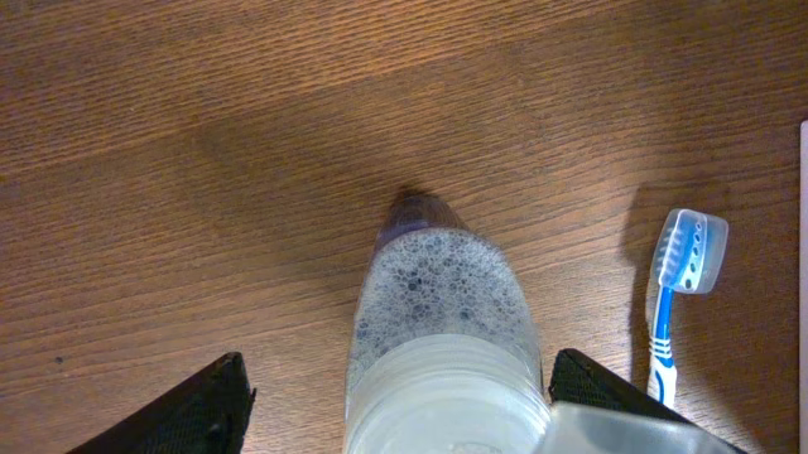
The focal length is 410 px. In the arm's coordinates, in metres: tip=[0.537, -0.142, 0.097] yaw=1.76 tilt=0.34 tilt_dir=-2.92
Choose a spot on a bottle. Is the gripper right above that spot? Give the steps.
Bottle: pixel (445, 397)
Where the gripper would land: (401, 372)
Gap right in the image ≈ 0.009 m
Gap up in the image ≈ 0.004 m
Image right, in the arm's axes = (cos(yaw), sin(yaw)) = (cos(1.76), sin(1.76)) = (-0.188, 0.982)
Image up, in the arm's axes = (-sin(yaw), cos(yaw)) = (-0.982, -0.188)
Move = gap right × image right + gap up × image up = 0.009 × (-0.188, 0.982) + 0.004 × (-0.982, -0.188) = (-0.006, 0.008) m
Target = tip + move = (0.537, -0.142) + (-0.006, 0.008) = (0.531, -0.134) m
Distance to move = √((-0.006)² + 0.008²) = 0.010 m
Lined up (within 0.02 m)? 0.010 < 0.02, so yes
